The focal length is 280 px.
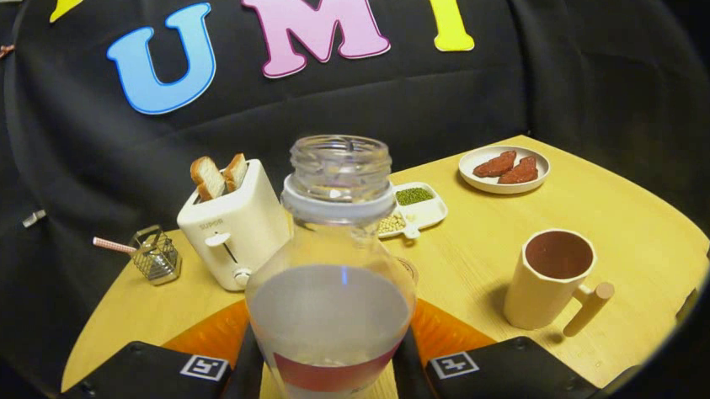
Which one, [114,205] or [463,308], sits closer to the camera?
[463,308]

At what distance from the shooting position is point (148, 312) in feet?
1.121

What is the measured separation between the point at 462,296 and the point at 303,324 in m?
0.282

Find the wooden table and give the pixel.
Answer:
(629, 220)

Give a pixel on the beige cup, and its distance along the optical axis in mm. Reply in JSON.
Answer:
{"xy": [550, 280], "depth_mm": 179}

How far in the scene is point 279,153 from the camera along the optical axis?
698 mm

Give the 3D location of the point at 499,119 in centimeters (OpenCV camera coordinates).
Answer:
(53.4, -32.2, 86.7)

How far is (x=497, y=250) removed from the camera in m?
0.360

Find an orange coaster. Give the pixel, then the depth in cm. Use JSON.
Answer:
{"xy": [211, 331], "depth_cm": 9.3}

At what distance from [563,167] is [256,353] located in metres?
0.702

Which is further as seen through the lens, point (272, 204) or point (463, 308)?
point (272, 204)

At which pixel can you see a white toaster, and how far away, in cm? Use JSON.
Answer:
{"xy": [233, 225], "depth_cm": 33.3}

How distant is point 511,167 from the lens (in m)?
0.552

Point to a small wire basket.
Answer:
(157, 255)

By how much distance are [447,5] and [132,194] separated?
1.192 metres

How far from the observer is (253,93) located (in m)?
0.615

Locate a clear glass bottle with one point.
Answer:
(332, 287)

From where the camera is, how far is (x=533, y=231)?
373mm

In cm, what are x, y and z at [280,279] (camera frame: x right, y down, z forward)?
(-2.5, 3.2, 8.9)

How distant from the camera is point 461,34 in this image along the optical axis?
2.293 feet

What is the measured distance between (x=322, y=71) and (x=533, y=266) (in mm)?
668

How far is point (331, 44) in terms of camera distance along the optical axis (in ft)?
2.011

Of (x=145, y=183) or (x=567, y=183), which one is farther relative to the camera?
(x=145, y=183)
